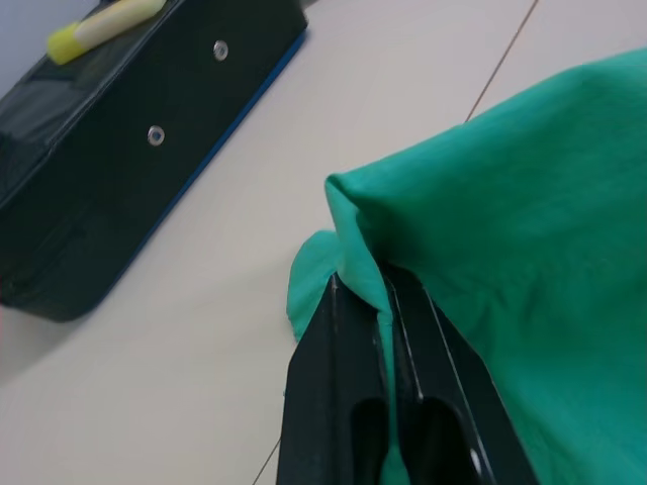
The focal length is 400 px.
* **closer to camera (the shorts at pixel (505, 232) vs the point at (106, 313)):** the shorts at pixel (505, 232)
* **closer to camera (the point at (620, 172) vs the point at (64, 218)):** the point at (620, 172)
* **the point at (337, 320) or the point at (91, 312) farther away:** the point at (91, 312)
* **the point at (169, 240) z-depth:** 32 cm
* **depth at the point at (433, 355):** 6 cm
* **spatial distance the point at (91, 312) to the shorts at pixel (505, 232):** 33 cm
